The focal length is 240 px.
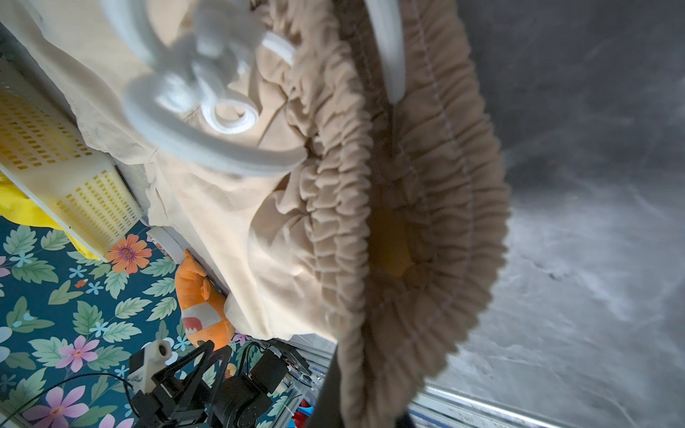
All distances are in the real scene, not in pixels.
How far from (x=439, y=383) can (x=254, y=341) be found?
1.743 feet

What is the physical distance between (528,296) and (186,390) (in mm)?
448

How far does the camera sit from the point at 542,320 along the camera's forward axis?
10.9 centimetres

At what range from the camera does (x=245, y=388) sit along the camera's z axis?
45.7 centimetres

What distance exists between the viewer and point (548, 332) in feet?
0.362

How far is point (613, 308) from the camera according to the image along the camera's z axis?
3.47 inches

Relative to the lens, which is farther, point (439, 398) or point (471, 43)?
point (439, 398)

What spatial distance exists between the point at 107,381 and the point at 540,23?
0.944m

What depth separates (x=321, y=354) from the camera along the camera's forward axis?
367 mm

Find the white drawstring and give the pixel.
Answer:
(215, 37)

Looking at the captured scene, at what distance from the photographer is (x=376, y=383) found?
6.6cm

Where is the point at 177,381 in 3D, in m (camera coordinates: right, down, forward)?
(-0.275, 0.247, 0.361)

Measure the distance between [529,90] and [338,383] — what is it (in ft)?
0.301

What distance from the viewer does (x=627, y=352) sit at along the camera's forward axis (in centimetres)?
9.5

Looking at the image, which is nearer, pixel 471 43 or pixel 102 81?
pixel 471 43

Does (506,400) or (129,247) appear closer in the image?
(506,400)

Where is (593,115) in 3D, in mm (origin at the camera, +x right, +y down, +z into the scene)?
(61, -23, 63)

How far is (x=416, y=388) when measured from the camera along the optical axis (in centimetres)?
6.4
